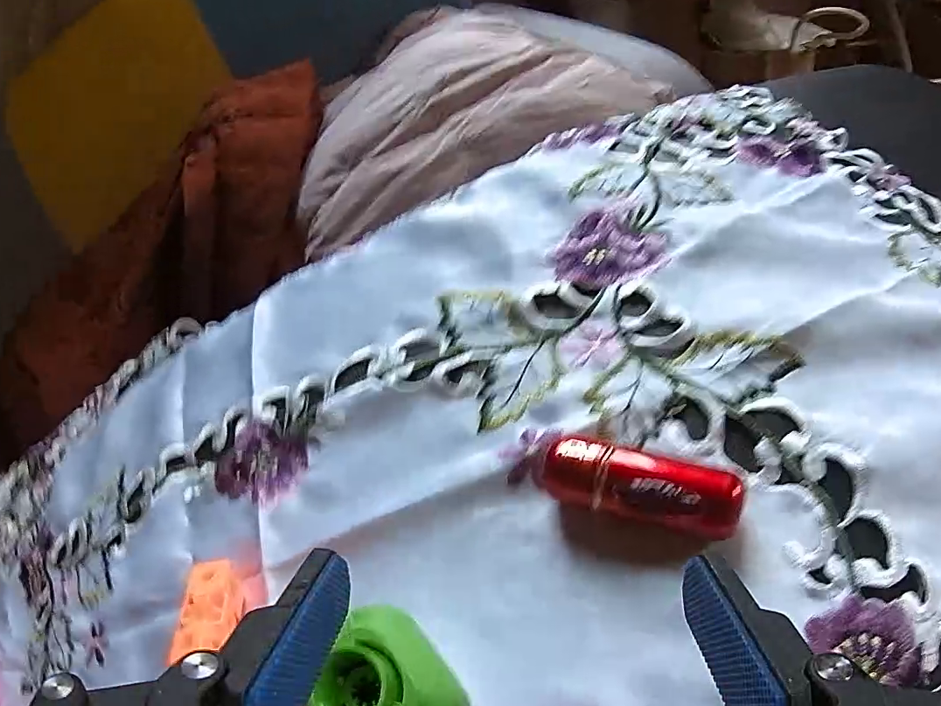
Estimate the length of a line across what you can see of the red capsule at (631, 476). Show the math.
True span ≈ 2.4 cm
Endpoints: (620, 519), (638, 450)
Apparent span = √((638 − 620)² + (519 − 450)²) = 71 px
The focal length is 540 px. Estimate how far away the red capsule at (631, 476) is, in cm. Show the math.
Depth = focal length × true span ÷ apparent span = 540 × 2.4 ÷ 71 = 18.3 cm
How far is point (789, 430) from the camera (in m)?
0.188
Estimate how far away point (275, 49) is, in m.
0.592
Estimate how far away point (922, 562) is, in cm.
14.3
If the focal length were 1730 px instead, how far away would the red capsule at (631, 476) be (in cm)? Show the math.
Depth = focal length × true span ÷ apparent span = 1730 × 2.4 ÷ 71 = 58.5 cm
